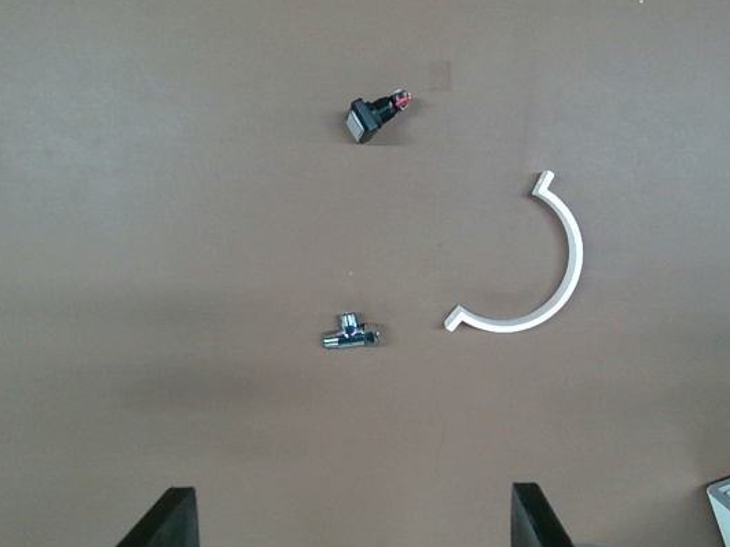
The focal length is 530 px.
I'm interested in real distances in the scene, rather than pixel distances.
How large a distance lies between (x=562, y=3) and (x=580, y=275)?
278mm

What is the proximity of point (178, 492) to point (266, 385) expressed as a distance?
45.3cm

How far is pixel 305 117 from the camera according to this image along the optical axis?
559 mm

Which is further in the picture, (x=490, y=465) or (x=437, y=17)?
(x=490, y=465)

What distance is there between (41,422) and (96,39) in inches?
16.60

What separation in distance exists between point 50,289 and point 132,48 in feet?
0.886

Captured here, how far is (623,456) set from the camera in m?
0.587

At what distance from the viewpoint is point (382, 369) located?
23.12 inches

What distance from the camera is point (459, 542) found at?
0.608 metres

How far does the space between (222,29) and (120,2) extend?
0.104m

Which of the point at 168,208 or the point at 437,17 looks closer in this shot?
the point at 437,17

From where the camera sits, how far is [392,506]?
23.88 inches

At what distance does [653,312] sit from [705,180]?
0.149 meters

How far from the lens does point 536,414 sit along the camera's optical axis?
58.6cm

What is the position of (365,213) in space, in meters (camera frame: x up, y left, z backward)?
(0.063, -0.001, -0.568)

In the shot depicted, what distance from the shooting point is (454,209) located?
56.3 cm

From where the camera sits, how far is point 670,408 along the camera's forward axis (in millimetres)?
578

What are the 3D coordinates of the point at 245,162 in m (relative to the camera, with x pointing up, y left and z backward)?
(0.115, 0.124, -0.567)

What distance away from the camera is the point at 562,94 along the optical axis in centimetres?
54.4

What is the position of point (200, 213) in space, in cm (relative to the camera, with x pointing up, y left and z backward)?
(6.3, 17.4, -57.6)
